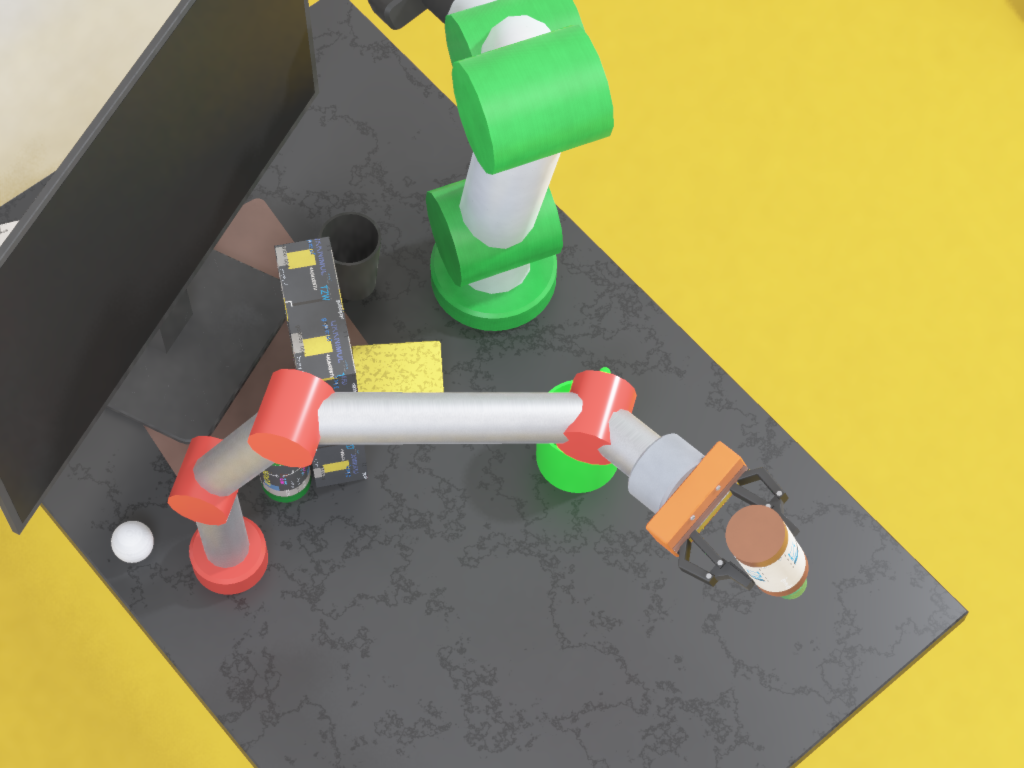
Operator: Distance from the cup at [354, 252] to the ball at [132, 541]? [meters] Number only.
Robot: 0.41
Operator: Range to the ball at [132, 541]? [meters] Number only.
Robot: 2.12
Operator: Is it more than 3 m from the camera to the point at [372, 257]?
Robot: no
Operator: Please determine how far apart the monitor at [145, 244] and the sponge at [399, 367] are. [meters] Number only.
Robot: 0.32
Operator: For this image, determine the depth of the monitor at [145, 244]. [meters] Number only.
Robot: 2.05
